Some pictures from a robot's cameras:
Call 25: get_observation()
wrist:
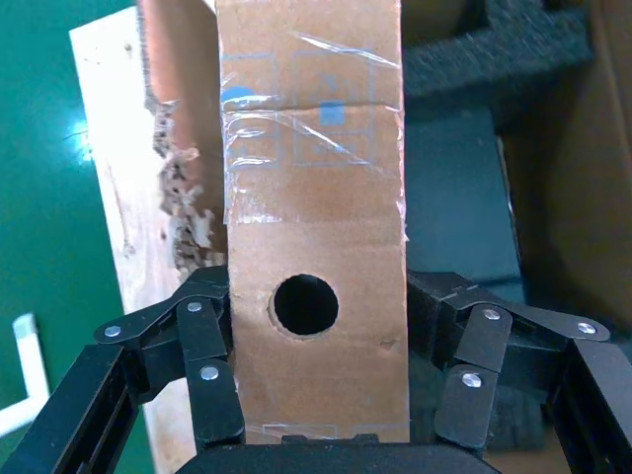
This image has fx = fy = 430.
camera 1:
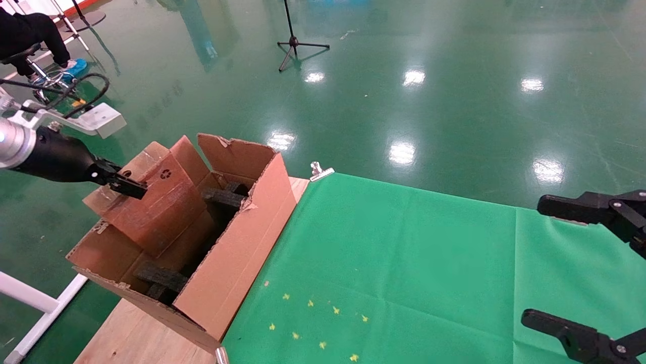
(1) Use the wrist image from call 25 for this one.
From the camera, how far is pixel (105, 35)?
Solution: Somewhere near 39 cm.
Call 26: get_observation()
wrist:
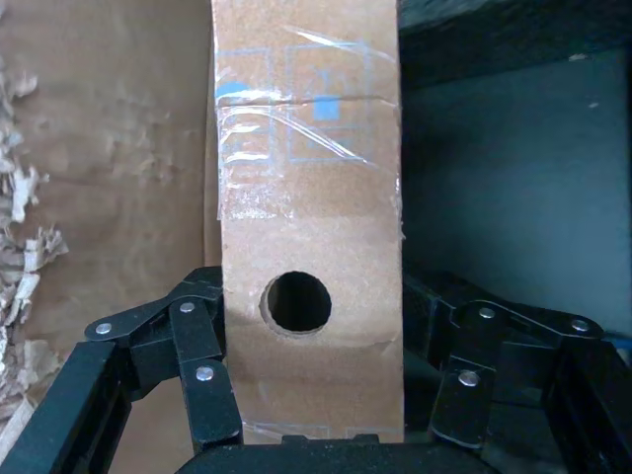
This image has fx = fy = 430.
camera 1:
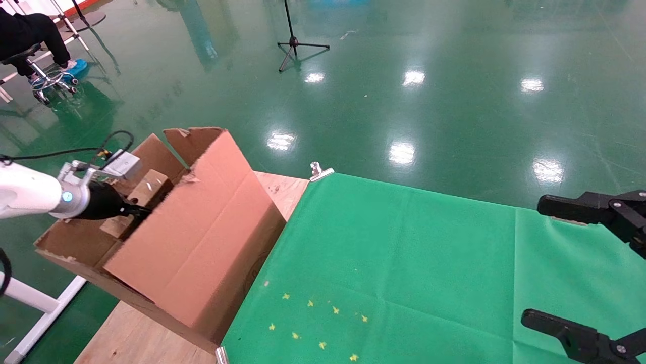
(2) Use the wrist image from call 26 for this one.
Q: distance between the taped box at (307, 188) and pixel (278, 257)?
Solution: My estimate is 2 cm.
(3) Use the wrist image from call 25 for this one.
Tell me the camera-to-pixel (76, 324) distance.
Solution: It's roughly 42 cm from the lens.
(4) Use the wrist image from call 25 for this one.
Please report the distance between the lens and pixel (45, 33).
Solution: About 41 cm from the camera.
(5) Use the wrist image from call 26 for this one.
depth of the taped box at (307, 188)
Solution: Close to 12 cm.
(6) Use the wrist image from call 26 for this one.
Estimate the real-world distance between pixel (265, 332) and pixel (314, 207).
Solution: Roughly 4 cm in a straight line.
